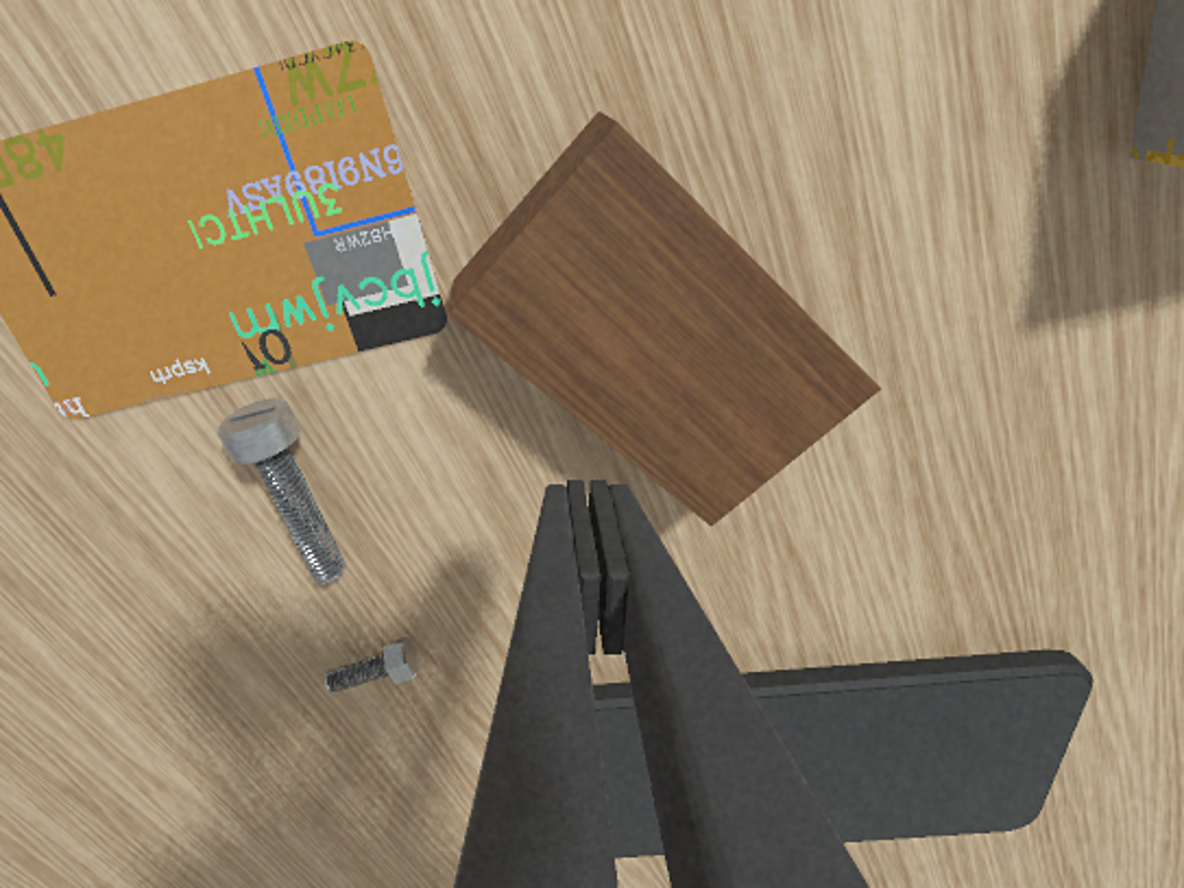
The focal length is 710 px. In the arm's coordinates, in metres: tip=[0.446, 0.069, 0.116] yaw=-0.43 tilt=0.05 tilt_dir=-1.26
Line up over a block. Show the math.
Block: at (655, 326)
Going straight down, the gripper lands at: (552, 362)
Offset right in the picture ≈ 0.016 m
Offset up in the picture ≈ 0.015 m
Picture right, in the arm's axes = (cos(yaw), sin(yaw)) = (cos(-0.43), sin(-0.43)) = (0.909, -0.417)
Picture up, in the arm's axes = (-sin(yaw), cos(yaw)) = (0.417, 0.909)
Move = offset right × picture right + offset up × picture up = 0.016 × (0.909, -0.417) + 0.015 × (0.417, 0.909) = (0.021, 0.007) m
New position = tip + move = (0.446, 0.069) + (0.021, 0.007) = (0.467, 0.076) m
Distance to move = √(0.021² + 0.007²) = 0.022 m
Lined up already (within 0.02 m)? 0.022 ≥ 0.02, so no
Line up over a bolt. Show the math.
Bolt: at (267, 446)
Going straight down, the gripper lands at: (552, 362)
Offset right in the picture ≈ -0.058 m
Offset up in the picture ≈ -0.011 m
Picture right, in the arm's axes = (cos(yaw), sin(yaw)) = (cos(-0.43), sin(-0.43)) = (0.909, -0.417)
Picture up, in the arm's axes = (-sin(yaw), cos(yaw)) = (0.417, 0.909)
Move = offset right × picture right + offset up × picture up = -0.058 × (0.909, -0.417) + (-0.011) × (0.417, 0.909) = (-0.057, 0.014) m
New position = tip + move = (0.446, 0.069) + (-0.057, 0.014) = (0.389, 0.083) m
Distance to move = √((-0.057)² + 0.014²) = 0.059 m
Lined up already (within 0.02 m)? 0.059 ≥ 0.02, so no
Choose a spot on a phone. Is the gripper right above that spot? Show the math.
Phone: at (888, 742)
Going straight down, the gripper lands at: (552, 362)
Offset right in the picture ≈ 0.092 m
Offset up in the picture ≈ -0.111 m
Picture right, in the arm's axes = (cos(yaw), sin(yaw)) = (cos(-0.43), sin(-0.43)) = (0.909, -0.417)
Picture up, in the arm's axes = (-sin(yaw), cos(yaw)) = (0.417, 0.909)
Move = offset right × picture right + offset up × picture up = 0.092 × (0.909, -0.417) + (-0.111) × (0.417, 0.909) = (0.037, -0.139) m
New position = tip + move = (0.446, 0.069) + (0.037, -0.139) = (0.483, -0.070) m
Distance to move = √(0.037² + (-0.139)²) = 0.144 m
Lined up (within 0.02 m)? 0.144 ≥ 0.02, so no
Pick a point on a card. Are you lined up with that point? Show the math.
Card: at (199, 234)
Going straight down, the gripper lands at: (552, 362)
Offset right in the picture ≈ -0.068 m
Offset up in the picture ≈ 0.028 m
Picture right, in the arm's axes = (cos(yaw), sin(yaw)) = (cos(-0.43), sin(-0.43)) = (0.909, -0.417)
Picture up, in the arm's axes = (-sin(yaw), cos(yaw)) = (0.417, 0.909)
Move = offset right × picture right + offset up × picture up = -0.068 × (0.909, -0.417) + 0.028 × (0.417, 0.909) = (-0.050, 0.054) m
New position = tip + move = (0.446, 0.069) + (-0.050, 0.054) = (0.396, 0.123) m
Distance to move = √((-0.050)² + 0.054²) = 0.074 m
Lined up (within 0.02 m)? 0.074 ≥ 0.02, so no
